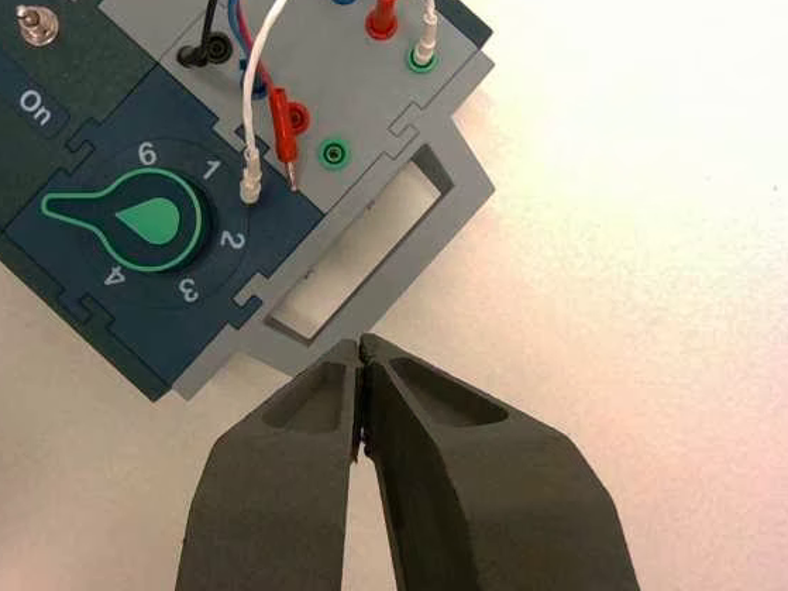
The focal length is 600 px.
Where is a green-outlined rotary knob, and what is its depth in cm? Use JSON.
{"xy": [151, 219], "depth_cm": 24.0}
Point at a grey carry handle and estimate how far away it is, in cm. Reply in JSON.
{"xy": [444, 216], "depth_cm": 25.9}
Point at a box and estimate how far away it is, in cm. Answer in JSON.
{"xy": [113, 126], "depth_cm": 26.2}
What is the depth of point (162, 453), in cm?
34.3
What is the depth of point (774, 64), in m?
0.344
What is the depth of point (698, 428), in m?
0.339
